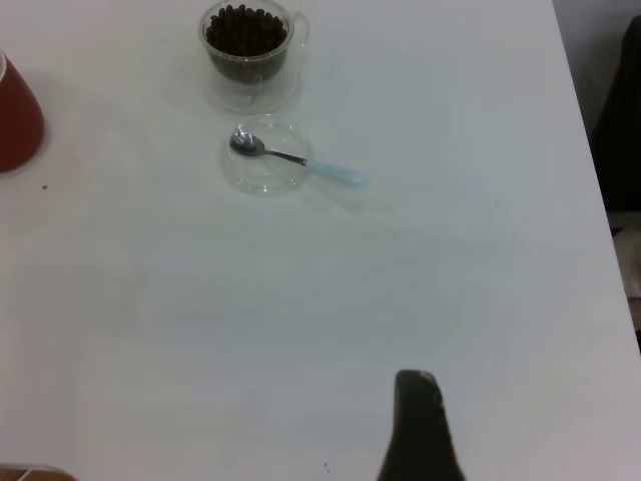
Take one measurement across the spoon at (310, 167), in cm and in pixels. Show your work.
Actual size ~ 12.8 cm
Endpoints: (231, 138), (357, 184)
Size in the image = sqrt((357 - 231)**2 + (184 - 138)**2) = 134 px
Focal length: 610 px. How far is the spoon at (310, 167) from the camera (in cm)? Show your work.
Distance = focal length * actual size / size in the image = 610 * 12.8 / 134 = 58.3 cm
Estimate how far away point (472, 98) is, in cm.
62.3
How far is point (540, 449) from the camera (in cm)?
45.0
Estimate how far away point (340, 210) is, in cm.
55.0
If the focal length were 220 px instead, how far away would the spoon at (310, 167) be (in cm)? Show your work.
Distance = focal length * actual size / size in the image = 220 * 12.8 / 134 = 21.0 cm
